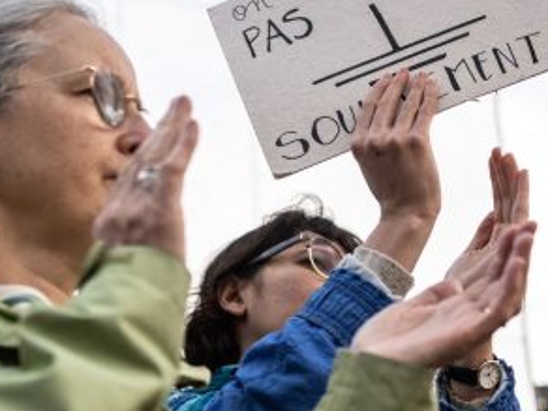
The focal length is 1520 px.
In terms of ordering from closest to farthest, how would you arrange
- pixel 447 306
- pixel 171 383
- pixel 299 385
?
pixel 171 383 → pixel 447 306 → pixel 299 385

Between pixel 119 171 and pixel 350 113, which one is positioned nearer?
pixel 119 171

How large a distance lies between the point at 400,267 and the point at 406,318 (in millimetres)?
590

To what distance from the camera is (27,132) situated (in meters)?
2.00

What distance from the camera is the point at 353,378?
1.64 m

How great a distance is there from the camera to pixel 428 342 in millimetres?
1678

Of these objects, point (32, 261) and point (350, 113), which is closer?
point (32, 261)

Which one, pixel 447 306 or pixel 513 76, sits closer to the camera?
pixel 447 306

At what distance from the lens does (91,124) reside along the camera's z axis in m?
1.98

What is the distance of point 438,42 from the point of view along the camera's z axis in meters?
2.61

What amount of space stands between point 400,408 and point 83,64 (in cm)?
71

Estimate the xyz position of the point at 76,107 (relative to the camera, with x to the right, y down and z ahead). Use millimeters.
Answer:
(-259, -128, 2000)

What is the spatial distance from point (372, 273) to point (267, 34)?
511mm

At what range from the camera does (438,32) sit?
8.61ft

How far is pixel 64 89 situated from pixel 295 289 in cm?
109

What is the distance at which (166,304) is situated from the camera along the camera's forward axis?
1.51m

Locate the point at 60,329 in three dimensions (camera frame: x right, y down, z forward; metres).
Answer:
(-0.20, 0.12, 1.47)

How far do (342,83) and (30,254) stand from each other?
0.81 m

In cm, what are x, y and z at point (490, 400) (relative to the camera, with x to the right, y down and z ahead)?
(34, 30, 235)

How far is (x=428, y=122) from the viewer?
2.46 meters

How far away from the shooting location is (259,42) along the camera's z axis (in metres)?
2.63

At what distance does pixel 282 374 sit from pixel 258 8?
678mm

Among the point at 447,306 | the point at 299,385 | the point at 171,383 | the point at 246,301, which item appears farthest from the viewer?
the point at 246,301
